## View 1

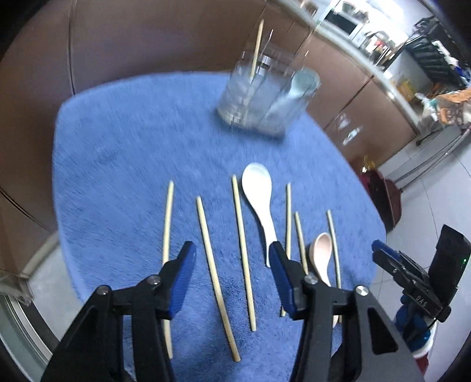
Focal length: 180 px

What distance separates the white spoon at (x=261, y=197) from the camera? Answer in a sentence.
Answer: The white spoon at (x=261, y=197) is at a depth of 23.5 cm.
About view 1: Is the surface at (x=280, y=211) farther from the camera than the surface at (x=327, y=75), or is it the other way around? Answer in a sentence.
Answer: Depth comparison of the surface at (x=280, y=211) and the surface at (x=327, y=75): the farther is the surface at (x=327, y=75).
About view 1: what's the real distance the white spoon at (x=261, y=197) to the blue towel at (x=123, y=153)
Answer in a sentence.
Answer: The distance separating the white spoon at (x=261, y=197) and the blue towel at (x=123, y=153) is roughly 19.1 cm.
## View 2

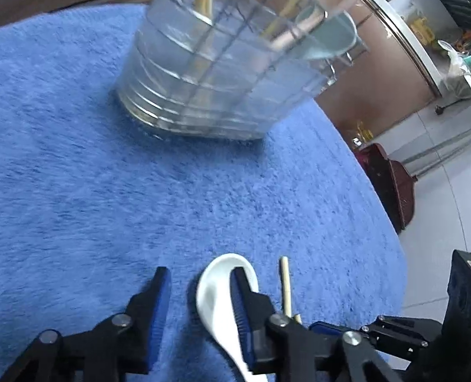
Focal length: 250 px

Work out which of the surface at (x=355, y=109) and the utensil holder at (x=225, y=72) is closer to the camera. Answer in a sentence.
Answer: Of the two, the surface at (x=355, y=109) and the utensil holder at (x=225, y=72), the one nearest the camera is the utensil holder at (x=225, y=72).
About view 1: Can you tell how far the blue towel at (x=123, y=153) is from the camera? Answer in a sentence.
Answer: From the lens, the blue towel at (x=123, y=153) is about 20.0 cm away.
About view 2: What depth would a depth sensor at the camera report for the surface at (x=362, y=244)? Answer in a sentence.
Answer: From the lens, the surface at (x=362, y=244) is about 28.3 cm away.
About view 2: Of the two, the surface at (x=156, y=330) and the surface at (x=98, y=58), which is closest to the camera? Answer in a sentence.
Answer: Of the surface at (x=98, y=58) and the surface at (x=156, y=330), the one nearer the lens is the surface at (x=156, y=330).
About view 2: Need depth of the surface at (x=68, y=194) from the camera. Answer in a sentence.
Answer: The distance between the lens and the surface at (x=68, y=194) is 11.5 cm.
